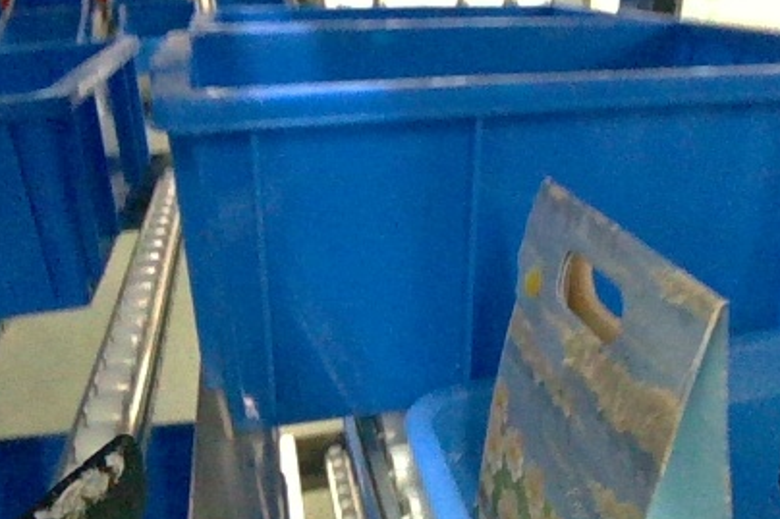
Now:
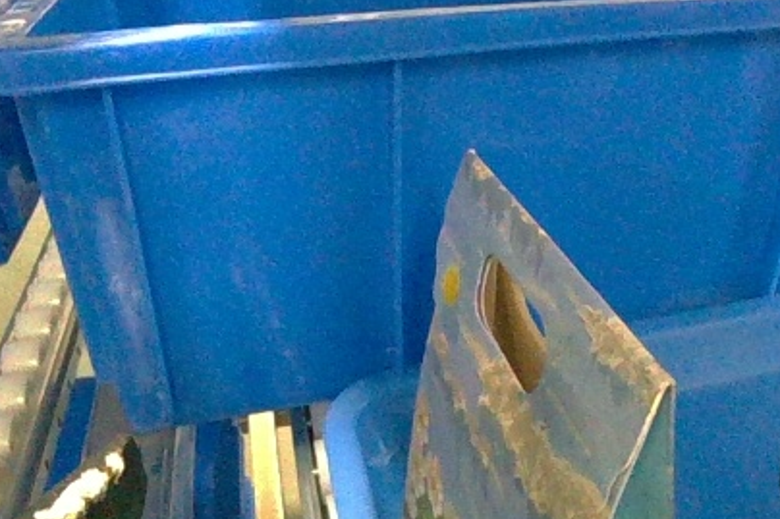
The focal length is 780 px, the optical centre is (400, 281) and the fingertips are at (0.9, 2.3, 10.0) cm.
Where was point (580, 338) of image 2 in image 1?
[651, 292]
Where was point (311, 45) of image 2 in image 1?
[415, 102]
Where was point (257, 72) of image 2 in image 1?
[372, 121]
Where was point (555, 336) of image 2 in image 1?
[630, 296]
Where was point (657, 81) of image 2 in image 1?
[683, 140]
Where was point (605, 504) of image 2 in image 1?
[676, 401]
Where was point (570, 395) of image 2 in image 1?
[645, 334]
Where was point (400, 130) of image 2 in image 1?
[478, 173]
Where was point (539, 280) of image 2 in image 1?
[615, 260]
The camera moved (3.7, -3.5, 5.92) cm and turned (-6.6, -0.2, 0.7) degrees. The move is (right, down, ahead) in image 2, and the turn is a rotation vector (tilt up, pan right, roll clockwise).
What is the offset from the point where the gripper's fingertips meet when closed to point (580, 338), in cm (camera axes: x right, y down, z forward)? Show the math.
Match in image 1: (651, 292)
Lens distortion: small
Without the rotation = (651, 292) rotated by (6.6, 0.2, -0.7) degrees = (655, 199)
Shift in y = 199 − 338 = -139 px
Pixels from centre = 199 − 281 = -82 px
Depth = (focal length × move down − pixels from centre × move ahead) / shift = (780 × (-3.5) − (-82) × 5.92) / (-139) = (-2730 − (-485.44)) / (-139) = -2244.56 / (-139) = 16.1 cm
Right of the camera = (x − centre x) × depth / focal length = (580 − 400) × 16.1 / 780 = 3.7 cm
Down from the camera = (y − centre y) × depth / focal length = (338 − 281) × 16.1 / 780 = 1.2 cm
Offset = (right, down, depth) − fingertips = (3.7, 1.2, 16.1) − (0.9, 2.3, 10.0) = (2.8, -1.1, 6.1) cm
Would closing now pinch that exact spot? no
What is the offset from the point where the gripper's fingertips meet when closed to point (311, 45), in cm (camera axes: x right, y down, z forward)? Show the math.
Match in image 1: (415, 102)
Lens distortion: small
Without the rotation = (415, 102) rotated by (6.6, 0.2, -0.7) degrees = (415, 4)
Shift in x = 415 − 311 = 104 px
Pixels from centre = 415 − 400 = 15 px
Depth = (focal length × move right − pixels from centre × move ahead) / shift = (780 × 3.7 − 15 × 5.92) / 104 = (2886 − 88.8) / 104 = 2797.2 / 104 = 26.9 cm
Right of the camera = (x − centre x) × depth / focal length = (311 − 400) × 26.9 / 780 = -3.1 cm
Down from the camera = (y − centre y) × depth / focal length = (45 − 281) × 26.9 / 780 = -8.1 cm
Offset = (right, down, depth) − fingertips = (-3.1, -8.1, 26.9) − (0.9, 2.3, 10.0) = (-4.0, -10.4, 16.9) cm
Would closing now pinch that exact spot? no
